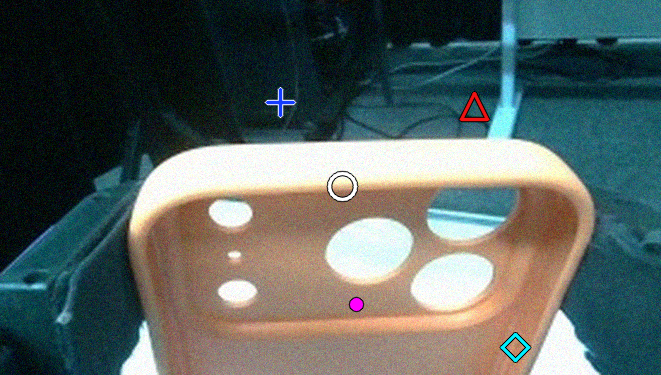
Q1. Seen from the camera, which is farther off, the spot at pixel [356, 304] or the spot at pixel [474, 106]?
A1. spot at pixel [474, 106]

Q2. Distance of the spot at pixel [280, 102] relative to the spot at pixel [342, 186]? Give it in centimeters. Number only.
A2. 158.9

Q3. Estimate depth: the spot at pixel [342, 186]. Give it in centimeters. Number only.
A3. 7.7

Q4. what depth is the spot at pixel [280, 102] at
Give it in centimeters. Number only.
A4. 163.4

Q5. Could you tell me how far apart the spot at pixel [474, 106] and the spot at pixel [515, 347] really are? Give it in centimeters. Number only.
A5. 175.9

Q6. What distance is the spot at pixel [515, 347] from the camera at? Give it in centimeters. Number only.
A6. 10.0

